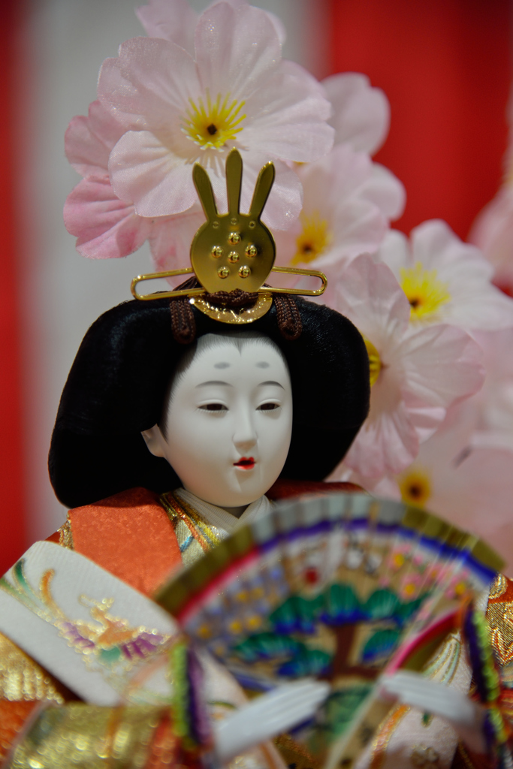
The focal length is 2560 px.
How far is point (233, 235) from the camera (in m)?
0.649
